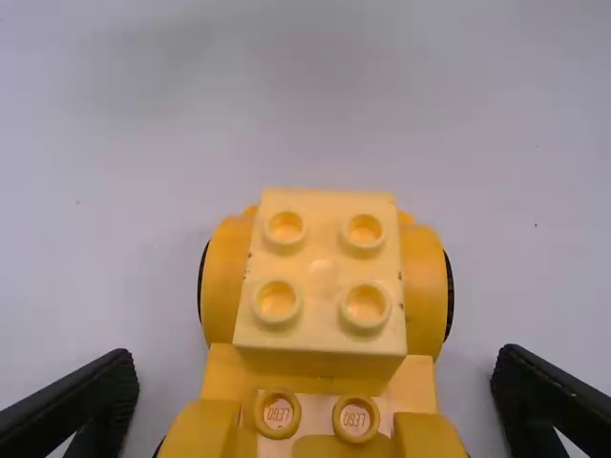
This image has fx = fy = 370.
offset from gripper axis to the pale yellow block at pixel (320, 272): right: 0.1 centimetres / up: 3.2 centimetres
